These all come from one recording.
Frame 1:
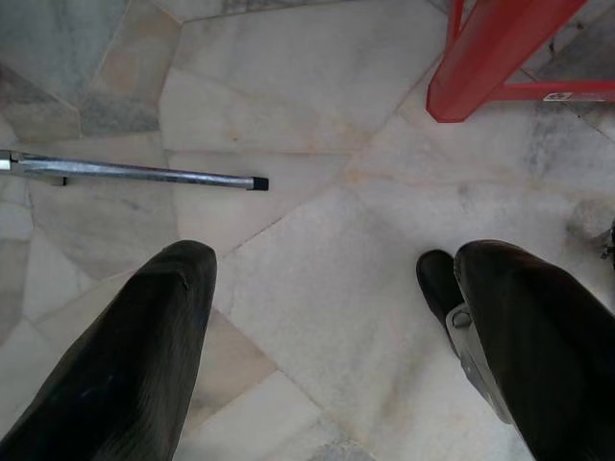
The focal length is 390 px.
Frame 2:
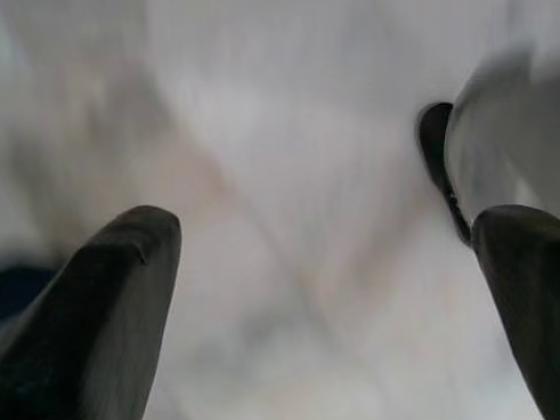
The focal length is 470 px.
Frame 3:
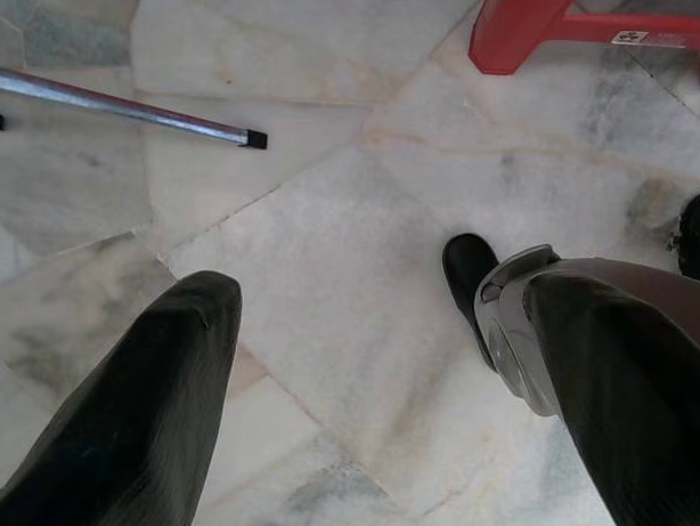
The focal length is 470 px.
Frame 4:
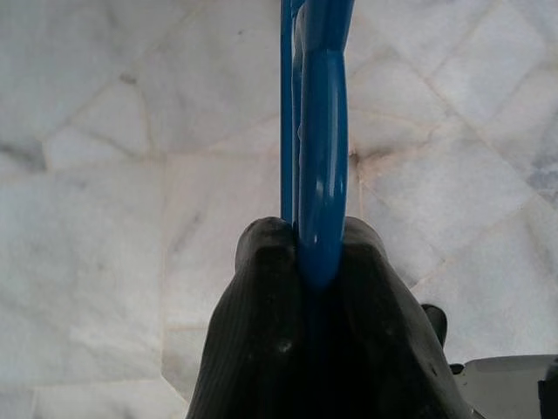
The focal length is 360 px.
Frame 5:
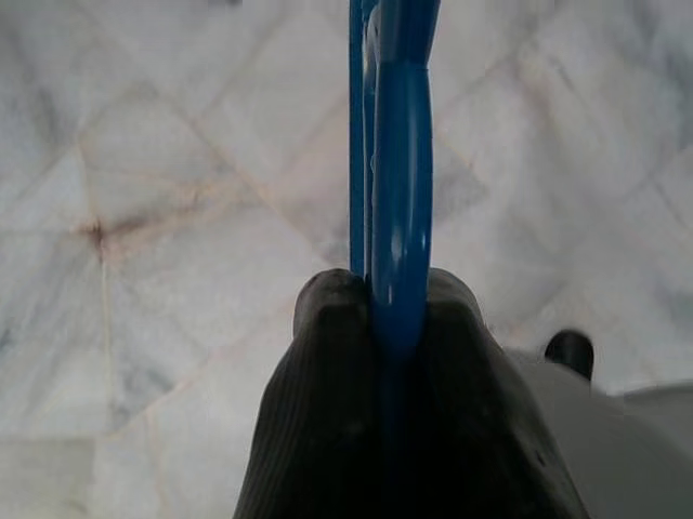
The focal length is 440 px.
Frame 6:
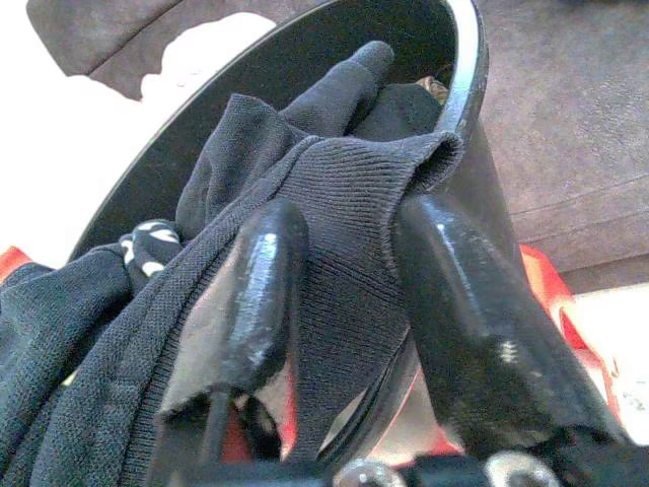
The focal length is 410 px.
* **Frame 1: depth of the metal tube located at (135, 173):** 50.4cm
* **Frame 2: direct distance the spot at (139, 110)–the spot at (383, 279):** 41.3cm
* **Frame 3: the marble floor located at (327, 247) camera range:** 63.0cm
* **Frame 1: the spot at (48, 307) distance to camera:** 75.5cm
